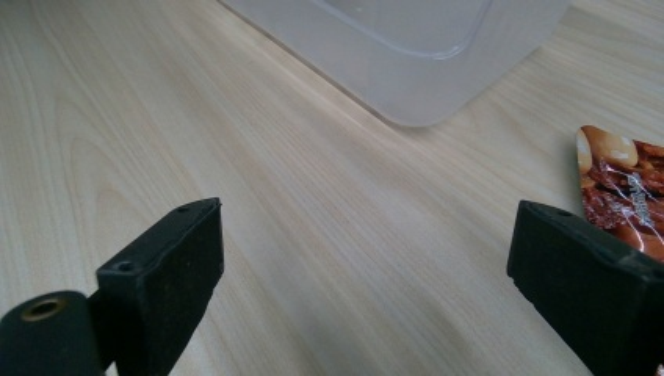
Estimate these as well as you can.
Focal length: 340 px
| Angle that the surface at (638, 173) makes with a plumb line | 86 degrees |
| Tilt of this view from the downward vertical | 34 degrees |
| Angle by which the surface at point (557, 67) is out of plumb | 90 degrees |
